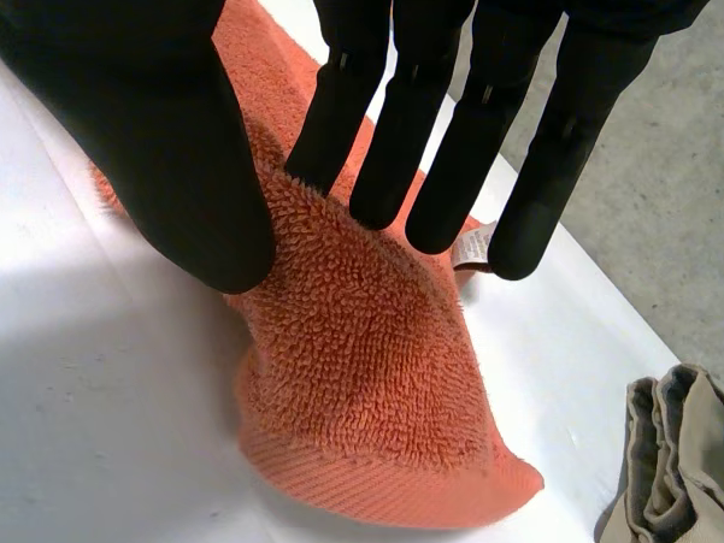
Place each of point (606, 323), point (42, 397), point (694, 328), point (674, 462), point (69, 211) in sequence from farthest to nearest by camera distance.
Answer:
1. point (694, 328)
2. point (606, 323)
3. point (674, 462)
4. point (69, 211)
5. point (42, 397)

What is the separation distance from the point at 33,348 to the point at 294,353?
0.199ft

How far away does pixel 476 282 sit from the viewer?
29.9 cm

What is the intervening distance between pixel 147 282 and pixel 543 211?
10.9 cm

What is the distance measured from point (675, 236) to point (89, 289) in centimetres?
59.0

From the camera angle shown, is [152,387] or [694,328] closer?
[152,387]

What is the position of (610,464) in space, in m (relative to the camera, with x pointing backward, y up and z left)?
(-0.258, -0.106, -0.136)

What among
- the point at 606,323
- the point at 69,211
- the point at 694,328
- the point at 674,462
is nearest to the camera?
the point at 69,211

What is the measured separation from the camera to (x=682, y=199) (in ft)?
1.70

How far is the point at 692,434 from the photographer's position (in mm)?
244

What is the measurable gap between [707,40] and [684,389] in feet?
1.24

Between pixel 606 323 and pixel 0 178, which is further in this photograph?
pixel 606 323

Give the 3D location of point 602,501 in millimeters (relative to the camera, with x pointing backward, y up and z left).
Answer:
(-229, -112, -117)

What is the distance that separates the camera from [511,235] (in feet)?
0.39

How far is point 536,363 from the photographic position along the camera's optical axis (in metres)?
0.28

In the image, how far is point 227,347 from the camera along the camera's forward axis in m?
0.14

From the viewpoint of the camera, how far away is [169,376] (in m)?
0.12

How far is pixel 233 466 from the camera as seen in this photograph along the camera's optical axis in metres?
0.12

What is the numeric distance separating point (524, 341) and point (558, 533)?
0.386 feet

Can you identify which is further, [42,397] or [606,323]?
[606,323]

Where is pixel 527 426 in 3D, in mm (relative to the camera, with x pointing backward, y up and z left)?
(-228, -75, -80)

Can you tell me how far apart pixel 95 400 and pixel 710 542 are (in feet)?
0.69

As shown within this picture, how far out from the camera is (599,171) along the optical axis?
56.0 cm
